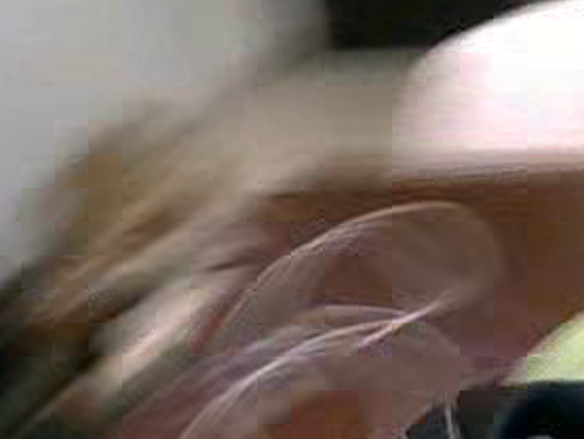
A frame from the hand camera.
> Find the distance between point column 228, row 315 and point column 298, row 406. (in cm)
approximately 14.6 centimetres
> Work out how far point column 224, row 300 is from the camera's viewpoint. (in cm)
approximately 72.9 centimetres
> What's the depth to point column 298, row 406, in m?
approximately 0.580 metres
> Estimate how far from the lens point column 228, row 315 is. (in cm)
approximately 70.6 centimetres
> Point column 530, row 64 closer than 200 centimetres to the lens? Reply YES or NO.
YES
